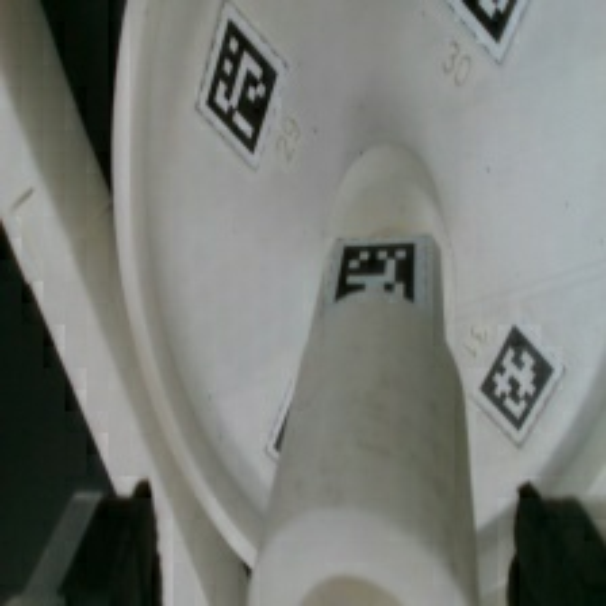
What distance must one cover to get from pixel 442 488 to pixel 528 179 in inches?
4.09

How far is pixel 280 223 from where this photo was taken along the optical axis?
169mm

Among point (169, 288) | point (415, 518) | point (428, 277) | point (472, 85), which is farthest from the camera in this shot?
point (169, 288)

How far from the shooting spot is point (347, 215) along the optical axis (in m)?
0.153

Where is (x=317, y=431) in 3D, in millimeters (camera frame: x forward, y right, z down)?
(84, 2, 15)

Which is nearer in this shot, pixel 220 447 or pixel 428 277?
pixel 428 277

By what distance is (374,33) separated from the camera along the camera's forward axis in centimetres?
14.9

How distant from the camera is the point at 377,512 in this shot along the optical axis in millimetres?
71

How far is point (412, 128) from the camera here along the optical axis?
0.155m

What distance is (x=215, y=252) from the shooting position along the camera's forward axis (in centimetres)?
17.5

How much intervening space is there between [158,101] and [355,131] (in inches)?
2.94

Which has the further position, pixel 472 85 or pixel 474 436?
pixel 474 436

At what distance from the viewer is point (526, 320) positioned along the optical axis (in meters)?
0.166

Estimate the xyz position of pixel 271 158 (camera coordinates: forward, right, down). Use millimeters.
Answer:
(163, -14, -30)

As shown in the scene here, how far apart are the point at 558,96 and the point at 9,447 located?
25.9cm

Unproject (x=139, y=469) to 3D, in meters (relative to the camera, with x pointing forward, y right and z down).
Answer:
(0.178, -0.070, 0.040)

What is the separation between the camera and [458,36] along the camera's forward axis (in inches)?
5.75

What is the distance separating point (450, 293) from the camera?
16.6 cm

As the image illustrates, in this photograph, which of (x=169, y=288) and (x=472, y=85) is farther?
(x=169, y=288)

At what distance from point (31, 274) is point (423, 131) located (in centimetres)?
14.8

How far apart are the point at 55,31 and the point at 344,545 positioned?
16.1 centimetres

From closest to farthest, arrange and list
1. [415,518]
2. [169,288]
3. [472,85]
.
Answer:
[415,518] < [472,85] < [169,288]

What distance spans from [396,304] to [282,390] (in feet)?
0.311
